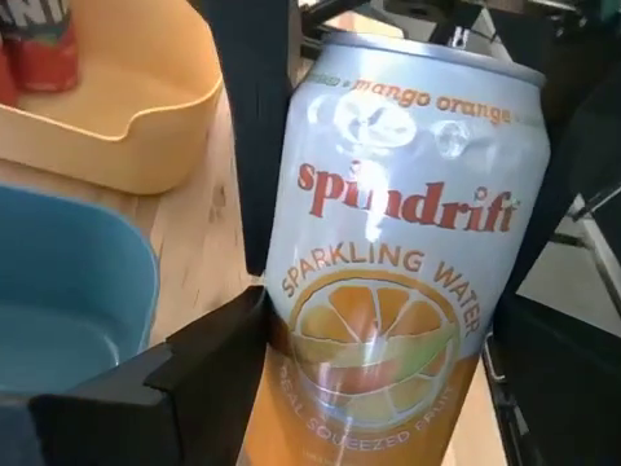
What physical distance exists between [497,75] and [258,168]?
0.054m

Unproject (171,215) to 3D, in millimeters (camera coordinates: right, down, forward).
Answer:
(-123, -16, 388)

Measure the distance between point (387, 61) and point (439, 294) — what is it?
4.7 centimetres

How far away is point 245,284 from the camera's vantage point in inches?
14.53

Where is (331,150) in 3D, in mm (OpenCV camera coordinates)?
(4, -16, 81)

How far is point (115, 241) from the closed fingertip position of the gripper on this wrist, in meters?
0.187

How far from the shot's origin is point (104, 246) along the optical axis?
249mm

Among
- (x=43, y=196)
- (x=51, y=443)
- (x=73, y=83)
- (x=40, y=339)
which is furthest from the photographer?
(x=73, y=83)

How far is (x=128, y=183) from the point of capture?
1.186ft

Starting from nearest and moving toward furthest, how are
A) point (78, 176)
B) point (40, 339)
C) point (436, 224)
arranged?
point (436, 224) → point (40, 339) → point (78, 176)

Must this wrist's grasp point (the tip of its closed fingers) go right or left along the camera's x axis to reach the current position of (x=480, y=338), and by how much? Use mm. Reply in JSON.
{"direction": "right", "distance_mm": 20}

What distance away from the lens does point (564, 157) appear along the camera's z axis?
0.304ft

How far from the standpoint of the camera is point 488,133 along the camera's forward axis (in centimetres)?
7.7

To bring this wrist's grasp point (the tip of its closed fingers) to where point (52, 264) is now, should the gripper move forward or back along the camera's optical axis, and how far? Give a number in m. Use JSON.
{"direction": "forward", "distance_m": 0.158}

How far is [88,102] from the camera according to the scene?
0.433 m

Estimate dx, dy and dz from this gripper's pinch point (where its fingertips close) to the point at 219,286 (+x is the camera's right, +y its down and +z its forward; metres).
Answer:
(-0.096, 0.025, 0.253)

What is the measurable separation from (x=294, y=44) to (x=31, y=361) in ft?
0.960

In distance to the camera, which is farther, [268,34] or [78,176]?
[78,176]

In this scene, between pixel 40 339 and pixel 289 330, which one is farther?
pixel 40 339

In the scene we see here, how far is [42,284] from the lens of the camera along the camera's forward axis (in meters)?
0.280

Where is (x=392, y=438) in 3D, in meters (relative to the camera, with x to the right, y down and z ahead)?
(0.019, 0.047, 0.095)

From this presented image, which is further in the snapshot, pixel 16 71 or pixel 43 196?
pixel 16 71

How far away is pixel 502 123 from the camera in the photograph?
0.078 meters

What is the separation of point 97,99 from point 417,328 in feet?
1.478

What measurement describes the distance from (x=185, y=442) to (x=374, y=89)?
0.066 m

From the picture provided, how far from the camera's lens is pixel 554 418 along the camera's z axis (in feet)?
0.248
